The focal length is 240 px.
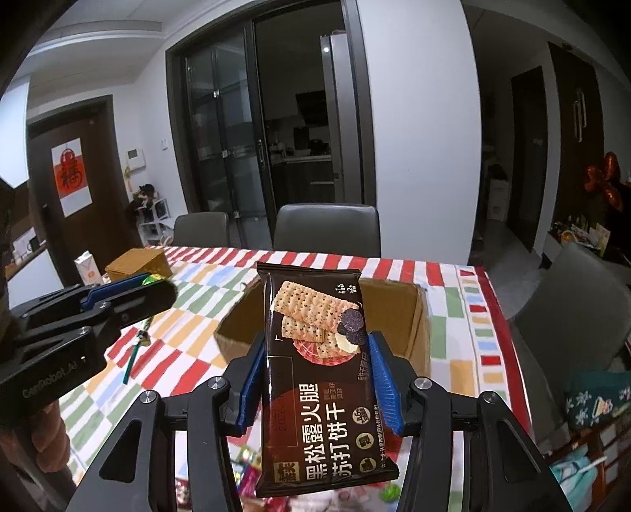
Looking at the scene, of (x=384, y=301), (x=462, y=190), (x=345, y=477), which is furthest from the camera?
(x=462, y=190)

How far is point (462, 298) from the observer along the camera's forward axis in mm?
479

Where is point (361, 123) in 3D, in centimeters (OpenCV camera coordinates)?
(22.7, -79.5, 111.7)

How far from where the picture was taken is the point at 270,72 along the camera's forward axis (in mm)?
2718

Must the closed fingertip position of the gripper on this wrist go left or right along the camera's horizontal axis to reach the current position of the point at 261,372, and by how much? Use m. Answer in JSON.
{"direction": "left", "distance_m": 0.024}

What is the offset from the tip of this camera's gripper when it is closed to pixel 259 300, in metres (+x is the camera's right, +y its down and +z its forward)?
(-0.089, 0.007, 0.221)

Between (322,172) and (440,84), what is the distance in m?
2.515

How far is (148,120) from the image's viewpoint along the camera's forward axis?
1.474 metres

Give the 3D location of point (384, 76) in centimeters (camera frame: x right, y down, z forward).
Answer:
(34.0, -101.0, 92.7)

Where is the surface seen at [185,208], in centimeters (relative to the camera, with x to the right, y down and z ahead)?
(-116.9, -55.8, 185.9)

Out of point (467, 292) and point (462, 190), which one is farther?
point (462, 190)

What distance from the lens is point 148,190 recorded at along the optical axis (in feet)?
5.797

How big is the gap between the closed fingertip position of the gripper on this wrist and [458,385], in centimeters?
31.5

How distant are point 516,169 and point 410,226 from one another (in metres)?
2.445

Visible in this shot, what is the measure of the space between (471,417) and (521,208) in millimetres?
3329

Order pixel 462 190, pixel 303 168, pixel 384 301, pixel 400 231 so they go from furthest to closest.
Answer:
pixel 303 168
pixel 400 231
pixel 462 190
pixel 384 301

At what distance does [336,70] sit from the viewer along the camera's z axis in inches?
44.84

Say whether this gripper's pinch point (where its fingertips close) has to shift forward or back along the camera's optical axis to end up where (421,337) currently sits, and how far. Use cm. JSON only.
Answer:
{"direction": "forward", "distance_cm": 11.6}

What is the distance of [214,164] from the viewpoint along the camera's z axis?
1.680m

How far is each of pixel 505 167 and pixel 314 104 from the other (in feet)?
9.317

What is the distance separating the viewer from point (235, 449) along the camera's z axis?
257mm

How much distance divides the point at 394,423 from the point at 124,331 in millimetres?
689

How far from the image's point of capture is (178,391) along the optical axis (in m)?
0.339

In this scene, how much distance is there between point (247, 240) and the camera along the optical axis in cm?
199.1

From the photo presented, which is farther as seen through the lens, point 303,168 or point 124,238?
point 303,168

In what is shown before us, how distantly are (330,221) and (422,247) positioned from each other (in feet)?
2.674
